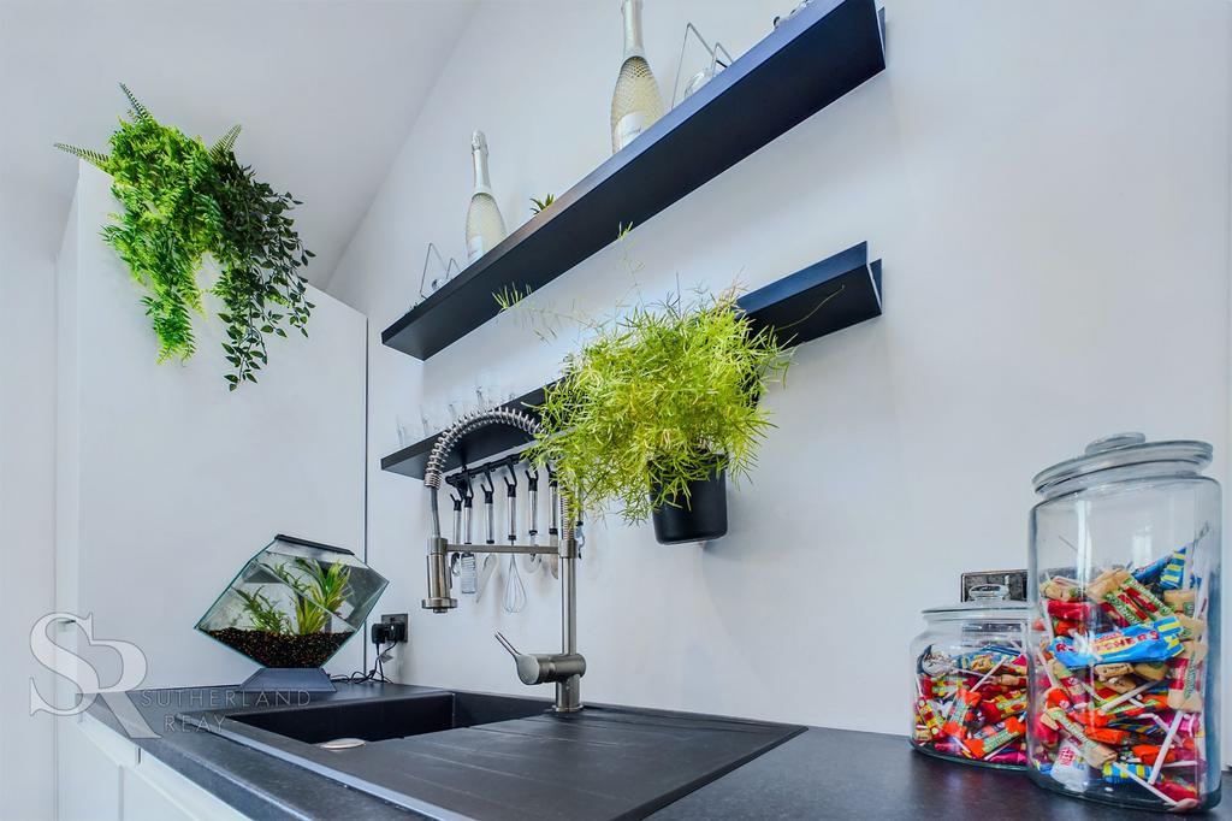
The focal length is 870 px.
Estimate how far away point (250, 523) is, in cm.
221.0
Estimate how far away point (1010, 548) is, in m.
1.031
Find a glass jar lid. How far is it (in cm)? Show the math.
Pixel: (1123, 458)
Opposite edges: (1031, 479), (1208, 444)
Apparent span = sqrt((1208 - 1031)**2 + (479 - 444)**2) = 180 px
True span ~ 16.3 cm
Depth = focal length * true span / apparent span = 870 * 16.3 / 180 = 78.8 cm
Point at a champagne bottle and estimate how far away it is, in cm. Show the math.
Pixel: (481, 206)
Opposite edges: (480, 131), (481, 255)
Apparent span = sqrt((481 - 480)**2 + (255 - 131)**2) = 124 px
True span ~ 27.9 cm
Depth = focal length * true span / apparent span = 870 * 27.9 / 124 = 195.8 cm
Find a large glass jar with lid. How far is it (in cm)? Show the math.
Pixel: (1127, 626)
Opposite edges: (1127, 433), (1127, 804)
Apparent span = 804 - 433 = 371 px
True span ~ 32.6 cm
Depth = focal length * true span / apparent span = 870 * 32.6 / 371 = 76.4 cm
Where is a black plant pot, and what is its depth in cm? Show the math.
Pixel: (696, 512)
Opposite edges: (659, 543), (726, 485)
Apparent span = sqrt((726 - 659)**2 + (543 - 485)**2) = 89 px
True span ~ 12.7 cm
Depth = focal length * true span / apparent span = 870 * 12.7 / 89 = 124.1 cm
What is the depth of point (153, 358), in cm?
204.9
